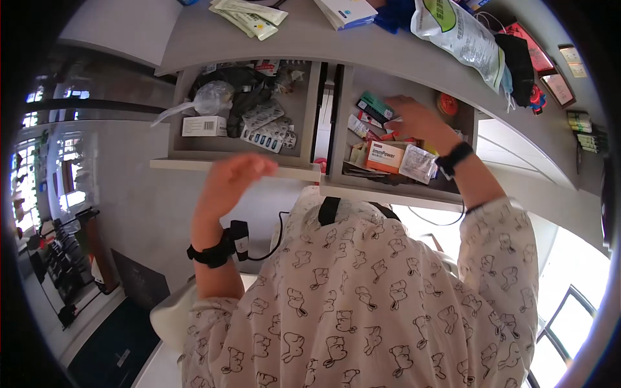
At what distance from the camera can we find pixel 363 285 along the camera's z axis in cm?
21.1

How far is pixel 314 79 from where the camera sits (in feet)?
1.06

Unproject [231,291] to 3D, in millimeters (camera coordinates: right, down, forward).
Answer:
(-137, 151, 284)

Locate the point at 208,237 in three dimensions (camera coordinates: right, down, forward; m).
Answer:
(-0.151, 0.052, 0.252)

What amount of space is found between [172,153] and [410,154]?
52.8cm

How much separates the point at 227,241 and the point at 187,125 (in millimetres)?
296

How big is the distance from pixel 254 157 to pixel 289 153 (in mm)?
193

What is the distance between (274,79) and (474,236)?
499 millimetres

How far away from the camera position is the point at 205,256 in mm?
263

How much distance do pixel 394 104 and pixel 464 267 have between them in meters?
0.34

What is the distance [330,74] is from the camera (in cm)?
42.3

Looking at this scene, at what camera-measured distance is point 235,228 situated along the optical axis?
0.30 meters

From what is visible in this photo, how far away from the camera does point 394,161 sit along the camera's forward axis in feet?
1.31

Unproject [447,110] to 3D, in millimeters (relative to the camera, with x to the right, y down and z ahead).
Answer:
(339, -229, 381)

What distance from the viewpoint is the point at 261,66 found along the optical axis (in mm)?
368

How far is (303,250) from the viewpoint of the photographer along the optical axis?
0.856 feet

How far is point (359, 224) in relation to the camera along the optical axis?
28.1 cm
